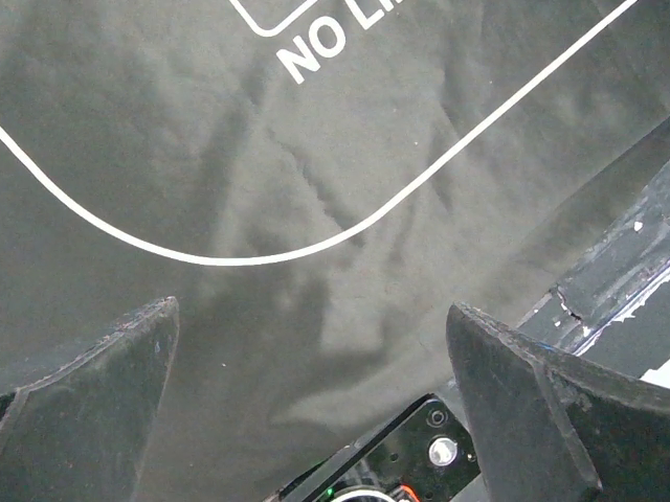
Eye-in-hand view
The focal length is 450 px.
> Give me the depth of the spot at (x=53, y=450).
7.8 centimetres
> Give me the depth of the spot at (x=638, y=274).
33.2 centimetres
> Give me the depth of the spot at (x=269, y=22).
26.7 centimetres
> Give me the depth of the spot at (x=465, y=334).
13.4 centimetres
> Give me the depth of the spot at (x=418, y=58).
28.6 centimetres
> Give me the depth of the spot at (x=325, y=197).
28.4 centimetres
